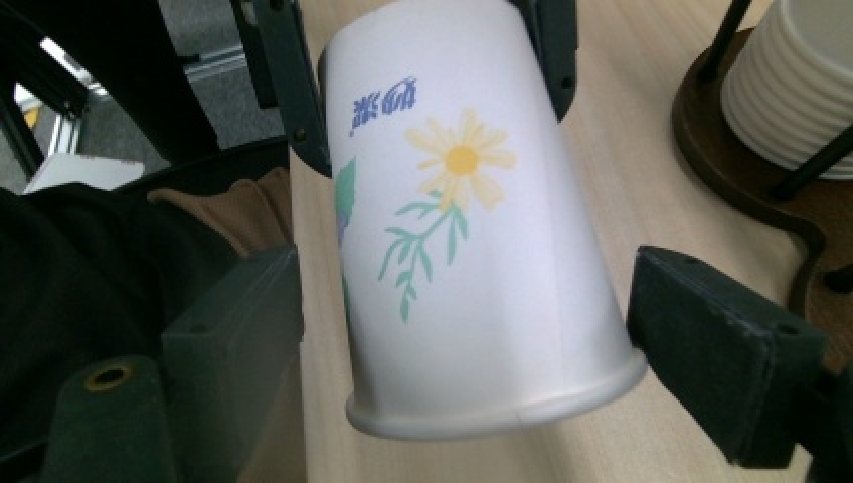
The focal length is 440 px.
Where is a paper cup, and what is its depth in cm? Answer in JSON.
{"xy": [489, 345], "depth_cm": 7.1}
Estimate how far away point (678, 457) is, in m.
0.147
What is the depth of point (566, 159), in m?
0.090
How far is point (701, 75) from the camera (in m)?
0.195
